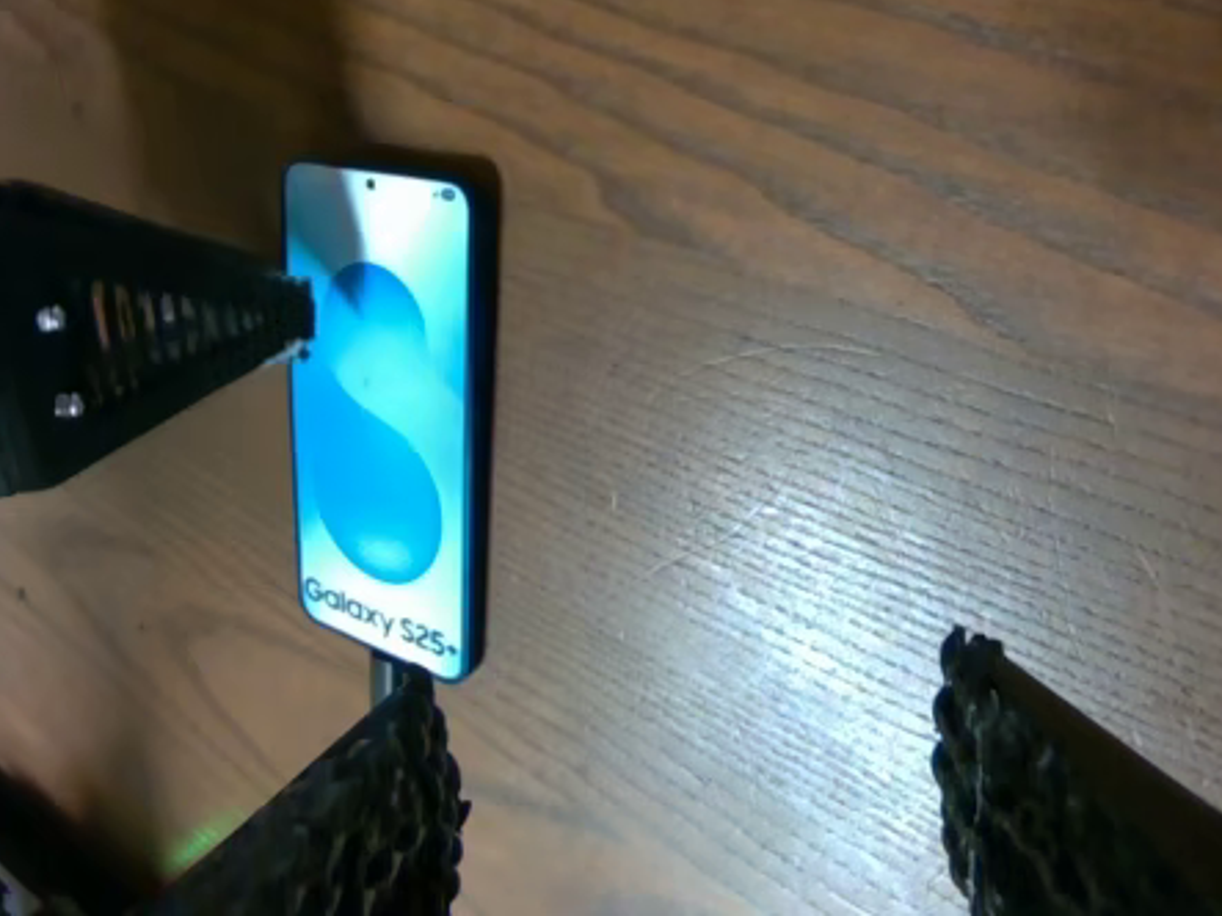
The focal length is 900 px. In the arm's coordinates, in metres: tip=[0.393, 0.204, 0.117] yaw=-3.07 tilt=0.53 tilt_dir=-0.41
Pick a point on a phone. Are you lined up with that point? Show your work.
Phone: pixel (393, 216)
Where the gripper would land: (921, 478)
Offset right in the picture ≈ -0.146 m
Offset up in the picture ≈ 0.059 m
Picture right, in the arm's axes = (cos(yaw), sin(yaw)) = (cos(-3.07), sin(-3.07)) = (-0.997, -0.072)
Picture up, in the arm's axes = (-sin(yaw), cos(yaw)) = (0.072, -0.997)
Move = offset right × picture right + offset up × picture up = -0.146 × (-0.997, -0.072) + 0.059 × (0.072, -0.997) = (0.150, -0.048) m
New position = tip + move = (0.393, 0.204) + (0.150, -0.048) = (0.543, 0.156) m
Distance to move = √(0.150² + (-0.048)²) = 0.157 m
Lined up (within 0.02 m)? 0.157 ≥ 0.02, so no
